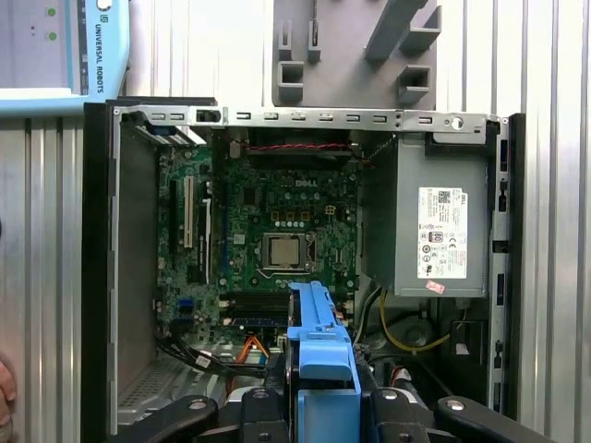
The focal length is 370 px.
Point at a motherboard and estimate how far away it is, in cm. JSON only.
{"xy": [277, 235], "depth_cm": 44.6}
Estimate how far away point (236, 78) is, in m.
0.46
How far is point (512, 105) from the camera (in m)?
0.47
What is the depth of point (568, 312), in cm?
47.1
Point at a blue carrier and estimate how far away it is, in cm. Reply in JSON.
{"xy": [319, 356], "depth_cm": 12.9}
